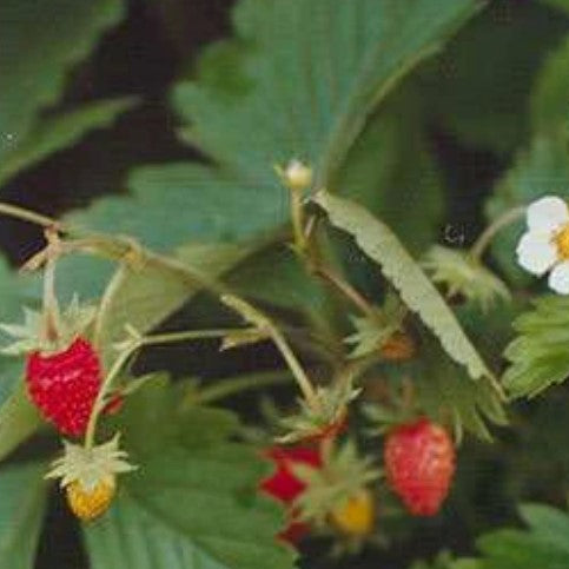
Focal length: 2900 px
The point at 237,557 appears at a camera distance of 0.447 m.
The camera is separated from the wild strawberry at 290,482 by 0.471 m.
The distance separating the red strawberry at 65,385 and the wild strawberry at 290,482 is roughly 0.073 m.
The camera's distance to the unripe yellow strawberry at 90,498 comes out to 0.407 m.
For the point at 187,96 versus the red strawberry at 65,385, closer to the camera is the red strawberry at 65,385.
